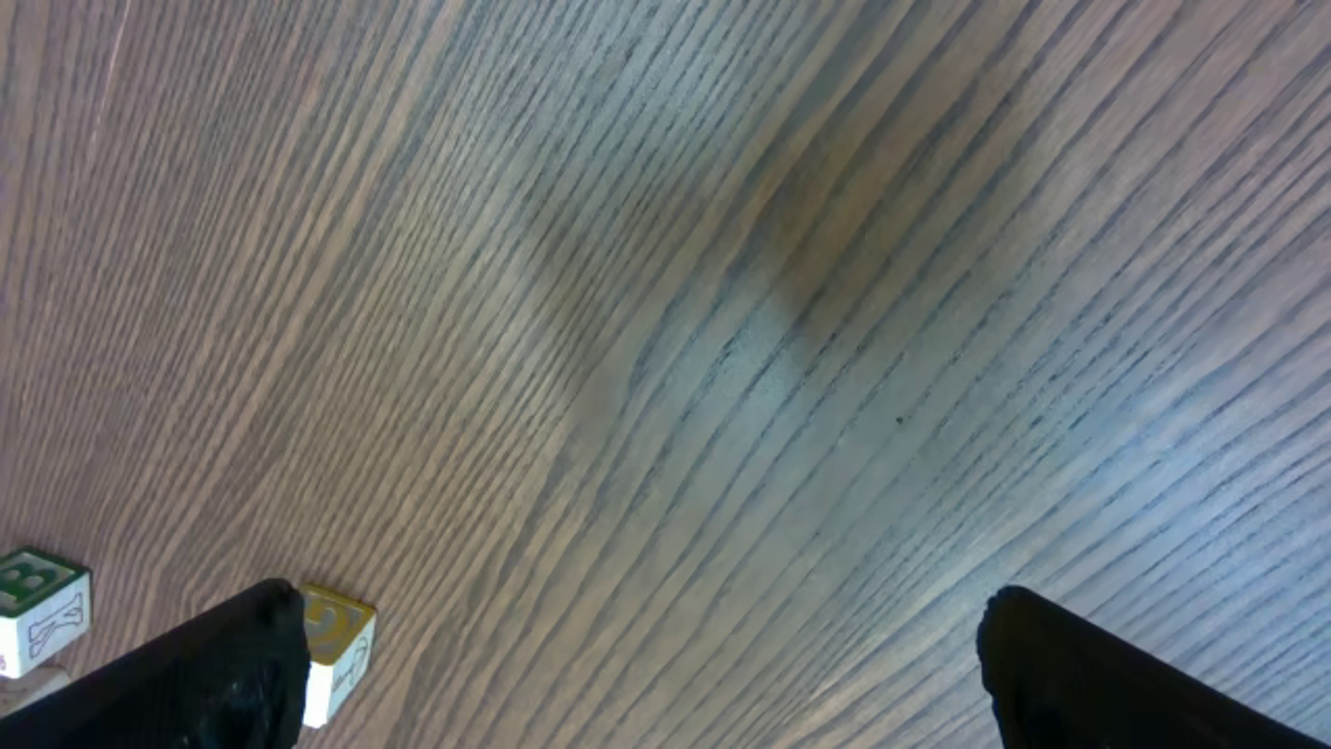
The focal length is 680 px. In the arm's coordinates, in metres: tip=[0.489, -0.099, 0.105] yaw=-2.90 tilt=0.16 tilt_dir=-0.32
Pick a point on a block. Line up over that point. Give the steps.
Block: pixel (44, 581)
Where the gripper would land: (710, 365)
Error right in the picture ≈ -0.252 m
Error up in the picture ≈ -0.100 m
Picture right, in the arm's axes = (cos(yaw), sin(yaw)) = (cos(-2.90), sin(-2.90)) = (-0.971, -0.239)
Picture up, in the arm's axes = (-sin(yaw), cos(yaw)) = (0.239, -0.971)
Move = error right × picture right + error up × picture up = -0.252 × (-0.971, -0.239) + (-0.100) × (0.239, -0.971) = (0.221, 0.157) m
New position = tip + move = (0.489, -0.099) + (0.221, 0.157) = (0.710, 0.058) m
Length of the move = √(0.221² + 0.157²) = 0.271 m
Lined up before moving (within 0.02 m)? 0.271 ≥ 0.02, so no
